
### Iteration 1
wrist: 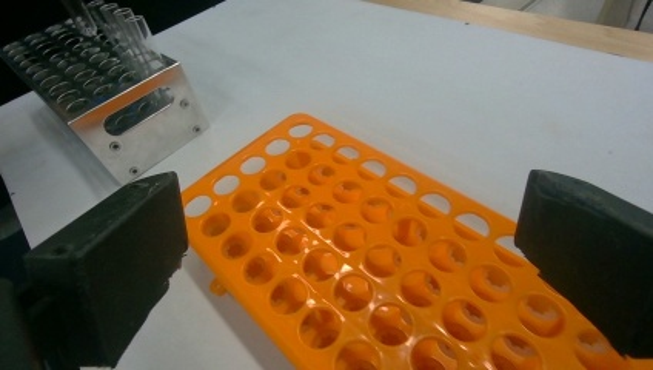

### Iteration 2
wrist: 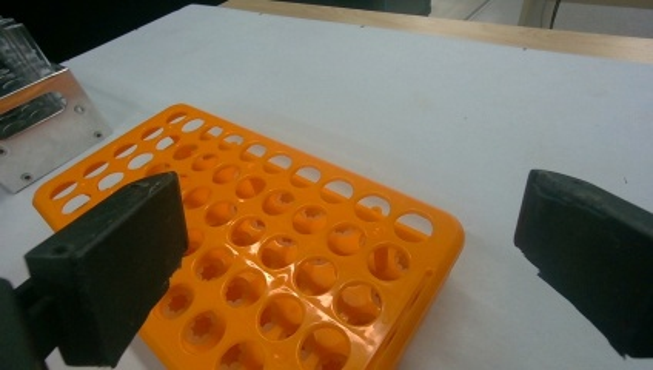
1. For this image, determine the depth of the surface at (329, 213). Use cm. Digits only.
16.9
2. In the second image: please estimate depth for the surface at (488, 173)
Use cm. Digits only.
23.4
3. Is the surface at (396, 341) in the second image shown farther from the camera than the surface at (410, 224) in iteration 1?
Nope
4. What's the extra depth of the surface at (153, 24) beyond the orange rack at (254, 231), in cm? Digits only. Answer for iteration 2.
42.6
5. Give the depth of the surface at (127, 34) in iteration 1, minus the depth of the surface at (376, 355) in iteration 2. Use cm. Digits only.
16.9
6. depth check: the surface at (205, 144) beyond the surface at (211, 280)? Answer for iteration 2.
Yep
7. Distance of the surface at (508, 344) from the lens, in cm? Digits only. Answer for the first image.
13.9
